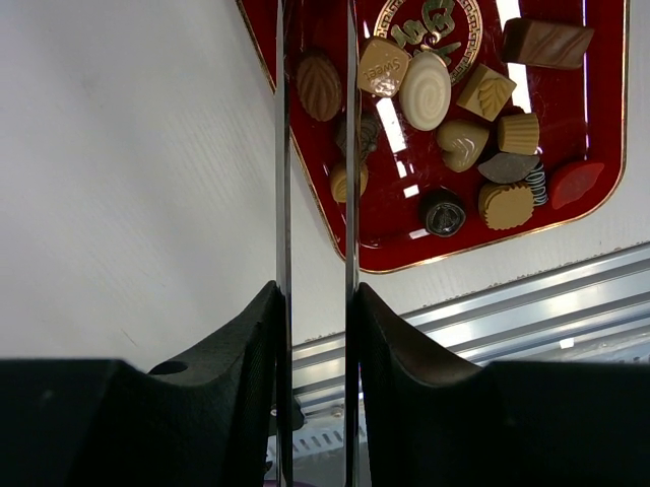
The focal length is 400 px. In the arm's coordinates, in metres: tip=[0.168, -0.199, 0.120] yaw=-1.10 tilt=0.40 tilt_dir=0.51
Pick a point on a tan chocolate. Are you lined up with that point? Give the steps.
Tan chocolate: pixel (489, 90)
Spot straight below the gripper: (320, 205)
Error right in the image ≈ 0.085 m
Error up in the image ≈ 0.063 m
Image right, in the arm's axes = (cos(yaw), sin(yaw)) = (cos(-1.10), sin(-1.10)) = (0.454, -0.891)
Image up, in the arm's axes = (-sin(yaw), cos(yaw)) = (0.891, 0.454)
Move = error right × image right + error up × image up = 0.085 × (0.454, -0.891) + 0.063 × (0.891, 0.454) = (0.095, -0.047) m
New position = tip + move = (0.168, -0.199) + (0.095, -0.047) = (0.263, -0.246) m
Distance to move = √(0.095² + (-0.047)²) = 0.106 m
Lined up (within 0.02 m)? 0.106 ≥ 0.02, so no
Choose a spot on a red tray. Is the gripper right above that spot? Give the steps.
Red tray: pixel (579, 106)
Spot straight below the gripper: (320, 205)
Error right in the image ≈ 0.140 m
Error up in the image ≈ 0.055 m
Image right, in the arm's axes = (cos(yaw), sin(yaw)) = (cos(-1.10), sin(-1.10)) = (0.454, -0.891)
Image up, in the arm's axes = (-sin(yaw), cos(yaw)) = (0.891, 0.454)
Move = error right × image right + error up × image up = 0.140 × (0.454, -0.891) + 0.055 × (0.891, 0.454) = (0.113, -0.100) m
New position = tip + move = (0.168, -0.199) + (0.113, -0.100) = (0.281, -0.299) m
Distance to move = √(0.113² + (-0.100)²) = 0.151 m
Lined up (within 0.02 m)? 0.151 ≥ 0.02, so no
